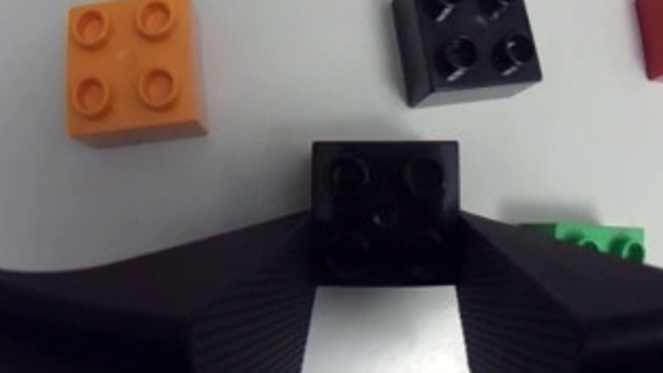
distance from camera to the spot at (86,26) = 10.0 centimetres
the spot at (128,18) observed depth = 10.0 centimetres
depth at the spot at (224,84) = 12.2 centimetres
the spot at (186,122) vs the spot at (525,175) nearer camera = the spot at (186,122)
the spot at (284,335) depth estimate = 8.2 centimetres
measured depth of the spot at (425,265) = 10.0 centimetres
est. distance the spot at (284,335) to the spot at (86,26) = 8.1 centimetres
